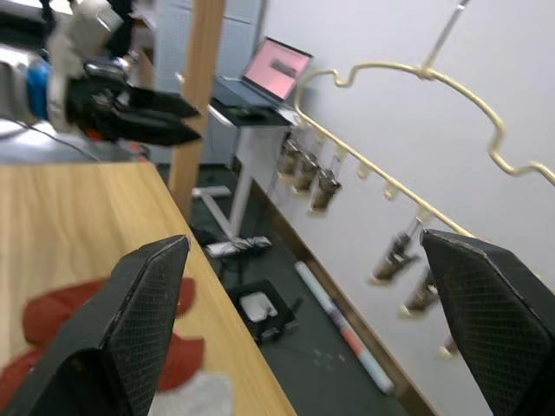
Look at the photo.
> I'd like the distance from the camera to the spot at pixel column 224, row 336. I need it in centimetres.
I'd say 40.4 centimetres.
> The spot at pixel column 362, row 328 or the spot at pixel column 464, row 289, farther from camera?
I think the spot at pixel column 362, row 328.
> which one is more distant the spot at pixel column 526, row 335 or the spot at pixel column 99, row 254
The spot at pixel column 99, row 254 is deeper.
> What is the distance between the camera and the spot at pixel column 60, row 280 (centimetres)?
Around 41.8 centimetres.
